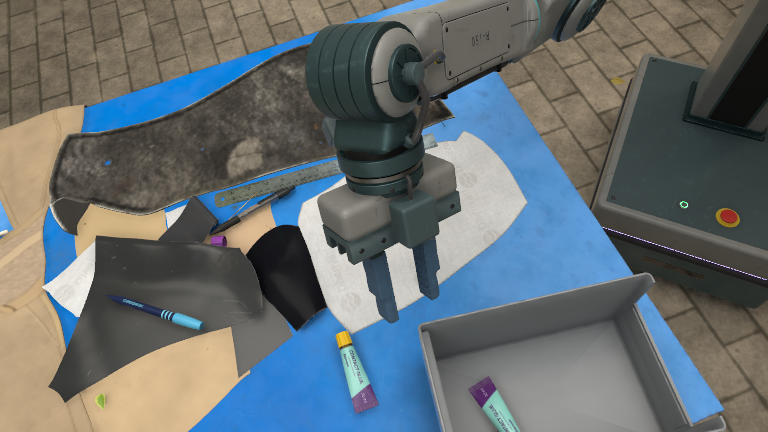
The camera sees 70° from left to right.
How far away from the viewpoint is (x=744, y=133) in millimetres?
1286

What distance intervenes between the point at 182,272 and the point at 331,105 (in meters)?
0.415

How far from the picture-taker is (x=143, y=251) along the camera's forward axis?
0.718 meters

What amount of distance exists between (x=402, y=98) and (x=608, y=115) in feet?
4.845

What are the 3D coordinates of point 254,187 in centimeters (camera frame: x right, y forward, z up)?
(-18.4, 77.6, 4.0)

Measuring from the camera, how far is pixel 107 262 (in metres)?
0.726

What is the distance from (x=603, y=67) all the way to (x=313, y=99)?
5.304 ft

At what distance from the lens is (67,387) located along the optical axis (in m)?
0.652

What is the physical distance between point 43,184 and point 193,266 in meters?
0.297

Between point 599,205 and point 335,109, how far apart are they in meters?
0.994

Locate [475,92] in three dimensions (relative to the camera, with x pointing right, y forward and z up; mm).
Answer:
(139, 829, 187)

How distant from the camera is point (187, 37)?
2.015 meters

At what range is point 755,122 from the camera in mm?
1255

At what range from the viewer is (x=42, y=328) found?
0.695 metres

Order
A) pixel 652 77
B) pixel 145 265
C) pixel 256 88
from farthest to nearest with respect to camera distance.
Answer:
1. pixel 652 77
2. pixel 256 88
3. pixel 145 265

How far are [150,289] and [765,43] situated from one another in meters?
1.214

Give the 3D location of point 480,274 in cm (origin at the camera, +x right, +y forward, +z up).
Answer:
(12.0, 68.3, -7.3)

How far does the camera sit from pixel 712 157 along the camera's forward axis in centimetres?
127.0

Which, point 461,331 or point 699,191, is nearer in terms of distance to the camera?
point 461,331

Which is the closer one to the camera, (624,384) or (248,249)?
(624,384)

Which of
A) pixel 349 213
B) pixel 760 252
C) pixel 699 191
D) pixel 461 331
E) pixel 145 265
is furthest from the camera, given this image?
pixel 699 191

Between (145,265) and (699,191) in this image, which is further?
(699,191)

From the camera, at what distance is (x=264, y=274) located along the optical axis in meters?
0.700
